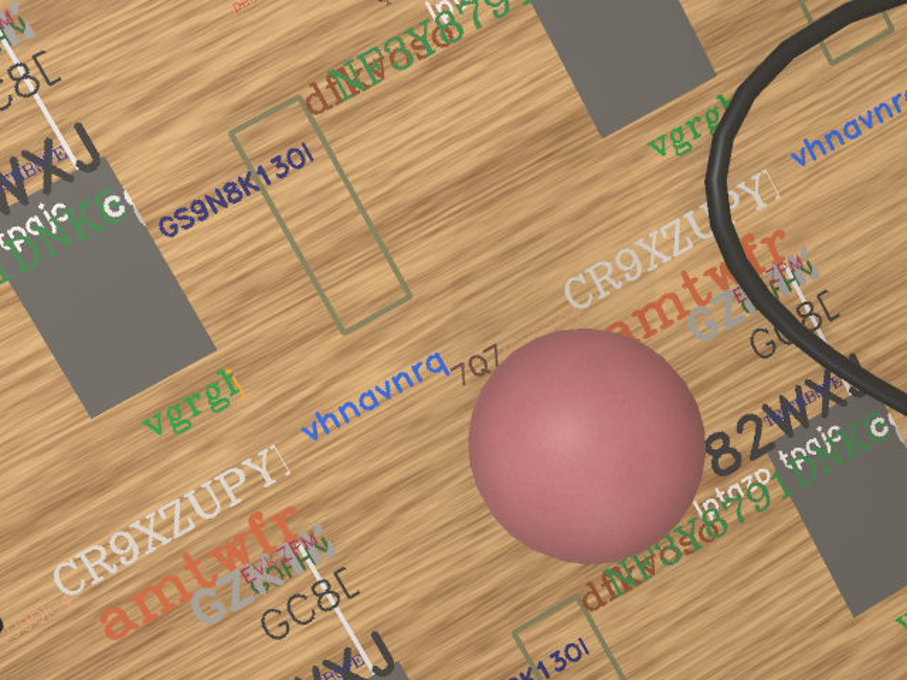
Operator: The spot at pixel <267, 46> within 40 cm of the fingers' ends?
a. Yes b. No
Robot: a
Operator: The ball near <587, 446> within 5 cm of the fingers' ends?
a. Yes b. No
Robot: b
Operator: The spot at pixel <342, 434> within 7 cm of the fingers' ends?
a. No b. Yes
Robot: a
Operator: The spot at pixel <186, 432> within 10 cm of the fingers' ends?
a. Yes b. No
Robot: b
